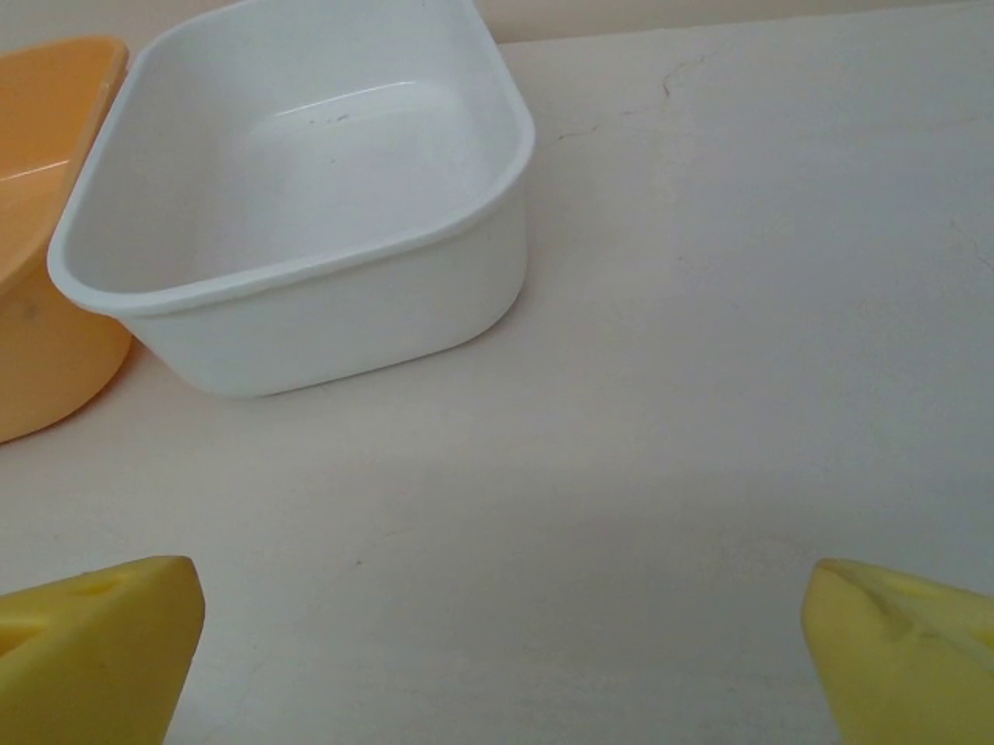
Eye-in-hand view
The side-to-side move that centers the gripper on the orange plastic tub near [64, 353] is 15.6 centimeters left.
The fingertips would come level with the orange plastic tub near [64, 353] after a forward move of 12.5 centimeters.
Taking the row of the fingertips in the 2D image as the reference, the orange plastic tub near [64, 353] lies above it.
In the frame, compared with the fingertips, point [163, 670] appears lower.
